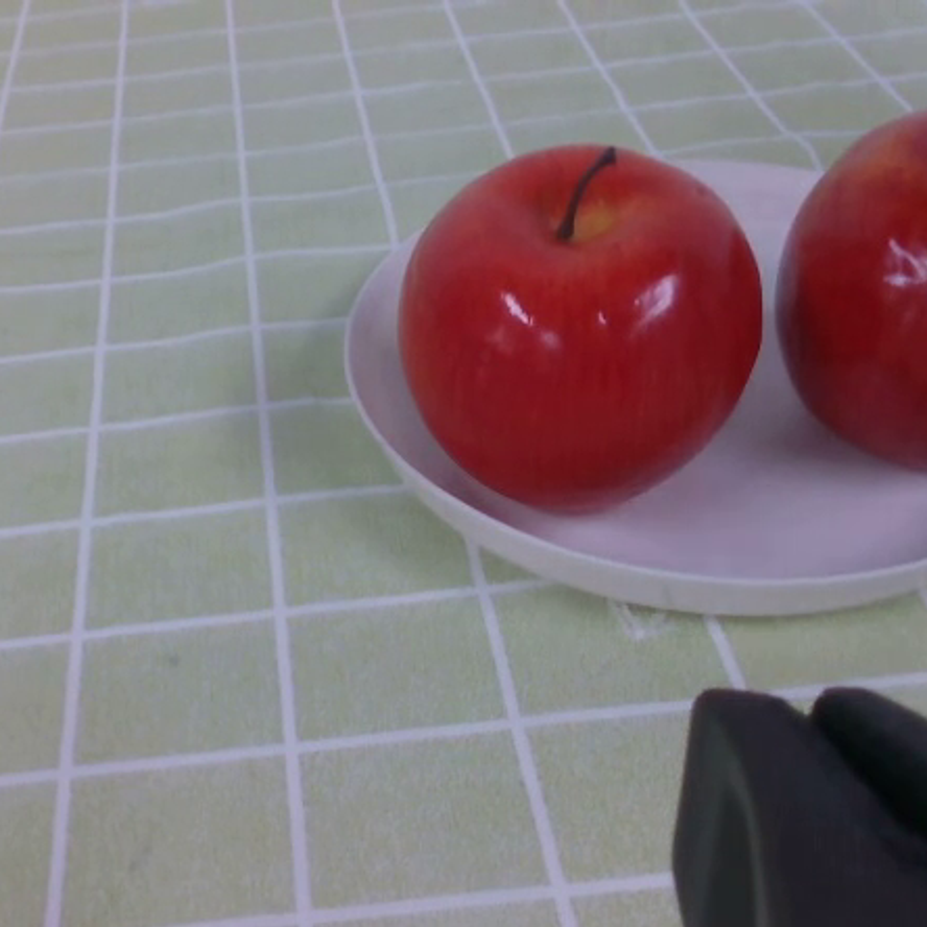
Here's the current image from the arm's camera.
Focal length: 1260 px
The apple at (583,291) measures eight centimetres across.
Measured from the camera, the farther of the apple at (583,291) and the white plate is the white plate.
